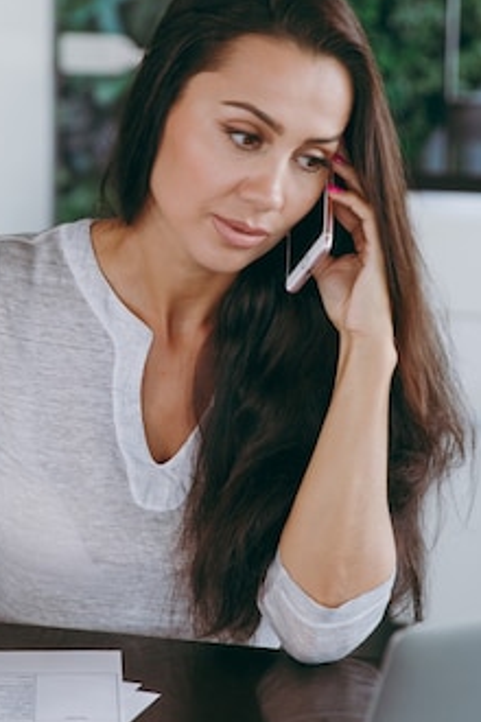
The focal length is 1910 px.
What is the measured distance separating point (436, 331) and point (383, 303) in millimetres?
87

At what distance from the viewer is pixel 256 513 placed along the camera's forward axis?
5.93 feet

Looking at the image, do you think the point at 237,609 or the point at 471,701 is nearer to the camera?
the point at 471,701

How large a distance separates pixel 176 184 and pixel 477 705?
77 cm

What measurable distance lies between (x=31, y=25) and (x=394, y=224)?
1558 mm

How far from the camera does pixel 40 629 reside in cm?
168

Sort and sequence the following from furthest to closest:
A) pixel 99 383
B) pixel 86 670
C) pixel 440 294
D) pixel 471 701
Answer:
pixel 440 294 > pixel 99 383 > pixel 86 670 > pixel 471 701

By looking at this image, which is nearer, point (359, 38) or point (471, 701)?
point (471, 701)

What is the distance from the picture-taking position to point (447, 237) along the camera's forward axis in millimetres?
3151

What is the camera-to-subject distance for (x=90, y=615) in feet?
5.98

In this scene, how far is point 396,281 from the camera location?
6.17ft

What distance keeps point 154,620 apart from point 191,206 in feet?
1.30

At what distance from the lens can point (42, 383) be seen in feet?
6.11

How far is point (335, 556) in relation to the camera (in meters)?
1.72

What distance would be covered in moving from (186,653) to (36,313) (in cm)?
41

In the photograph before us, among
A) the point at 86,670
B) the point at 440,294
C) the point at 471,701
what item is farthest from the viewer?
the point at 440,294

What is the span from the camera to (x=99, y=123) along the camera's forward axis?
3.34 meters

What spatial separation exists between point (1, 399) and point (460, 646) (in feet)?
2.62

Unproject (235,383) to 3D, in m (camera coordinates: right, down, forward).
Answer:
(-0.01, 0.02, 1.87)

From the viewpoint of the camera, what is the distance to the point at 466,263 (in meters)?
3.15

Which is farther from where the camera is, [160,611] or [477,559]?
[477,559]

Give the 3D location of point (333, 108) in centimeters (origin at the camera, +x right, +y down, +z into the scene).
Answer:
(9, -24, 180)

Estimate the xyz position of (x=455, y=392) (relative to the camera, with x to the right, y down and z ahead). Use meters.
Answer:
(0.22, 0.03, 1.95)
